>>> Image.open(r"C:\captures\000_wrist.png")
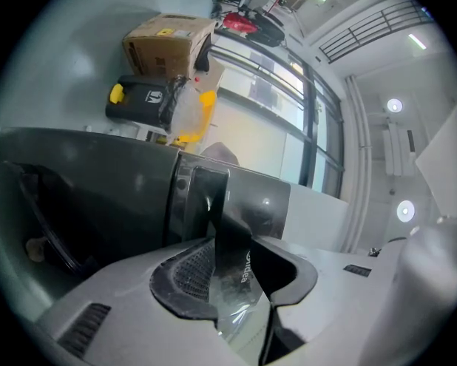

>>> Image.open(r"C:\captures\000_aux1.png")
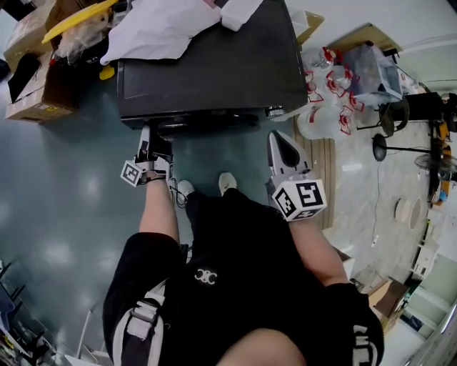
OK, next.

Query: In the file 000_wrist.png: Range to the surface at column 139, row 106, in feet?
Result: about 1.5 feet
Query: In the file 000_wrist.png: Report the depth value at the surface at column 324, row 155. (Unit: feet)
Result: about 6.7 feet
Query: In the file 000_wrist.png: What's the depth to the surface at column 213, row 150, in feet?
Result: about 1.1 feet
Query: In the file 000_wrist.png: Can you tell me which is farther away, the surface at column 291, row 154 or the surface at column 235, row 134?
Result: the surface at column 291, row 154
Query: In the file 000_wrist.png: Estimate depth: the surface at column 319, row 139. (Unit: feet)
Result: about 6.4 feet
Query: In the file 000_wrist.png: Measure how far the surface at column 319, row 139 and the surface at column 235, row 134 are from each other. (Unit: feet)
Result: about 6.6 feet
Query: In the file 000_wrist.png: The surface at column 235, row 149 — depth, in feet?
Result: about 4.6 feet
